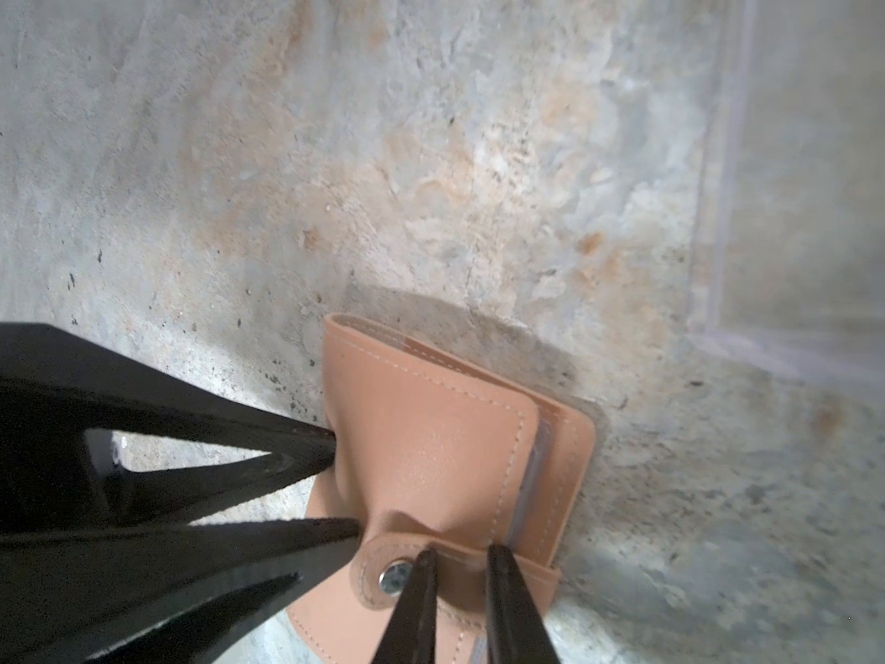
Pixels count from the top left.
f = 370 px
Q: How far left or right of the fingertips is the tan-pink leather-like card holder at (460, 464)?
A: 2 mm left to line up with the tan-pink leather-like card holder at (460, 464).
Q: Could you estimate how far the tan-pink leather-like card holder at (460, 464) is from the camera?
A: The depth is 98 mm.
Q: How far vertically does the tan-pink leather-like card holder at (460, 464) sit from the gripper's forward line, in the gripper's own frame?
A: Jog 20 mm up.
